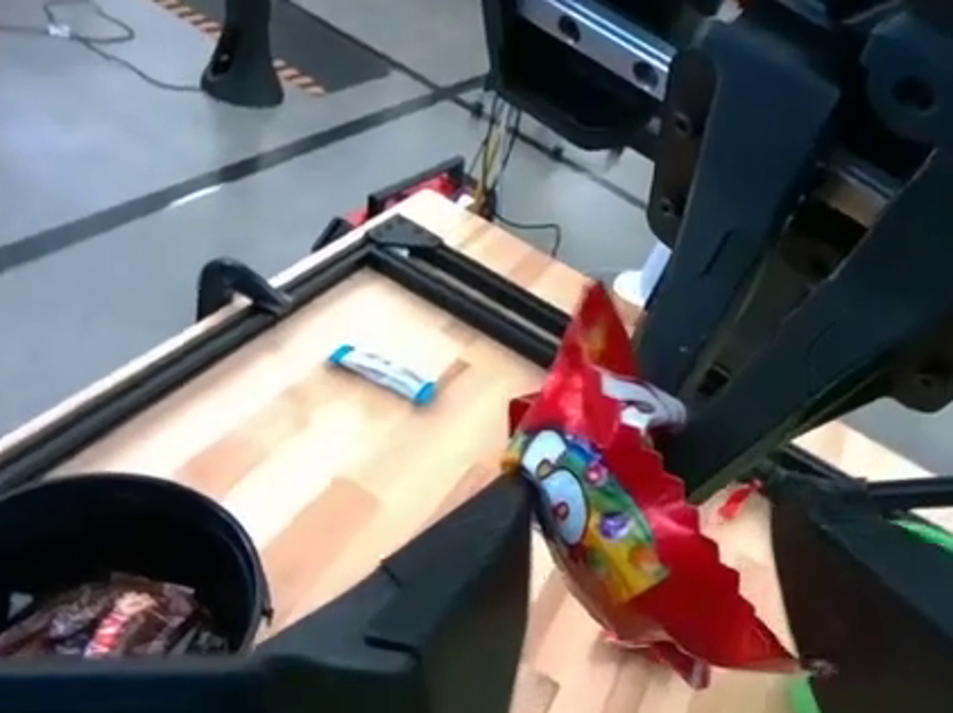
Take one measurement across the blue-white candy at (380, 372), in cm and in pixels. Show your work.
True size: about 9.4 cm
Endpoints: (334, 351), (433, 396)
Size in the image = sqrt((433 - 334)^2 + (396 - 351)^2) = 109 px
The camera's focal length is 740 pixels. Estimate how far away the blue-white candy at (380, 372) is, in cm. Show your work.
Distance from the camera = focal length * true size / size in the image = 740 * 9.4 / 109 = 63.8 cm
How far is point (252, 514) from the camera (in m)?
0.51
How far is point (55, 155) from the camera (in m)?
1.97
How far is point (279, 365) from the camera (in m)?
0.61
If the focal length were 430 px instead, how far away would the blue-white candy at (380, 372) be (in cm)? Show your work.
Distance from the camera = focal length * true size / size in the image = 430 * 9.4 / 109 = 37.1 cm
